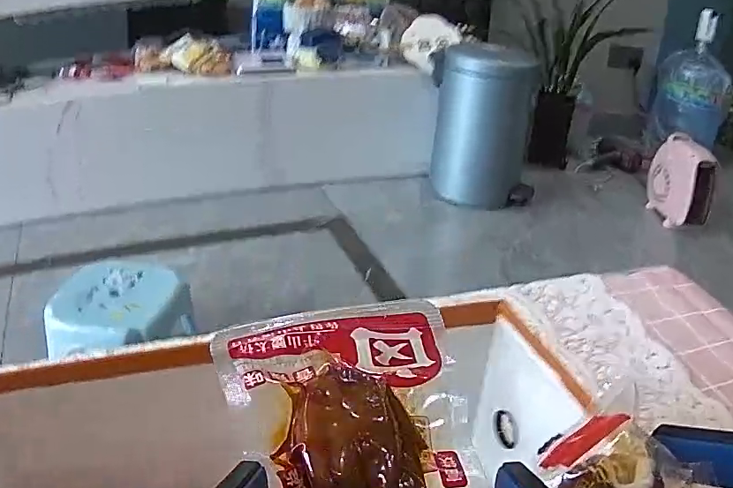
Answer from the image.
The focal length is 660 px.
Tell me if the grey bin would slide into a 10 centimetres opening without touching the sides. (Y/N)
N
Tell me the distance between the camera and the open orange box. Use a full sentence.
The camera is separated from the open orange box by 28.5 centimetres.
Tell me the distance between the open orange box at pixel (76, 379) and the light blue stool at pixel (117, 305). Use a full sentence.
Going straight from the open orange box to the light blue stool covers 74.4 centimetres.
